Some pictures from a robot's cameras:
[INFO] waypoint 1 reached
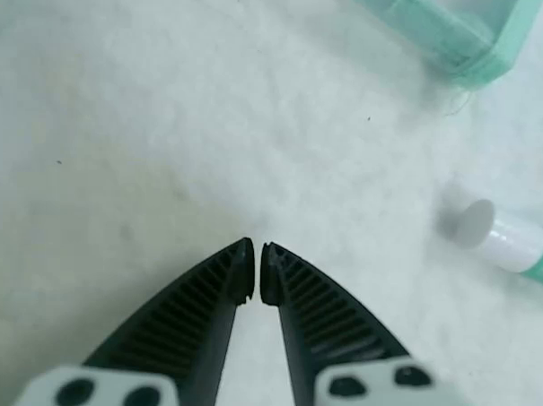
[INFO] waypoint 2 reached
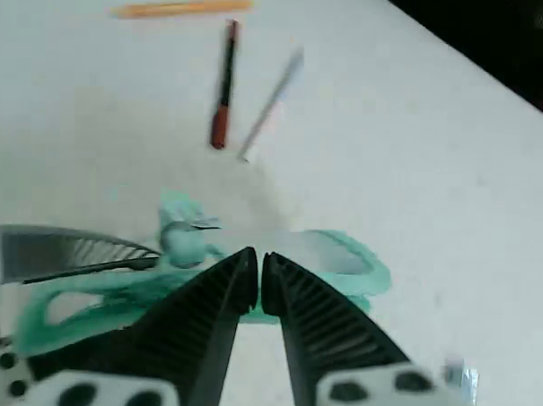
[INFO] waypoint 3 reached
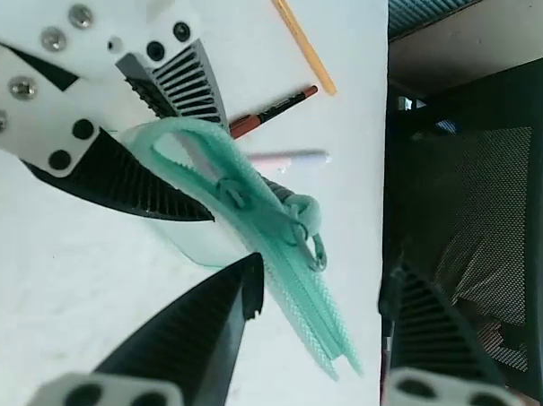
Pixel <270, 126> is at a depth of 0.40 meters.
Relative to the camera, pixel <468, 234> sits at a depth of 0.62 meters.
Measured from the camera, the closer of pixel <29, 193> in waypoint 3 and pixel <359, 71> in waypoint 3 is pixel <29, 193> in waypoint 3.
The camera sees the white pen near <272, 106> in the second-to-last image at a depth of 0.39 meters.
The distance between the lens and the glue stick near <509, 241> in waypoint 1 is 0.17 meters.
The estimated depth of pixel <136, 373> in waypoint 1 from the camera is 0.08 meters.
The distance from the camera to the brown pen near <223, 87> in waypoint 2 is 0.39 meters.
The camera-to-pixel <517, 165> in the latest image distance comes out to 0.57 meters.
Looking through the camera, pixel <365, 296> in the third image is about 0.51 meters away.
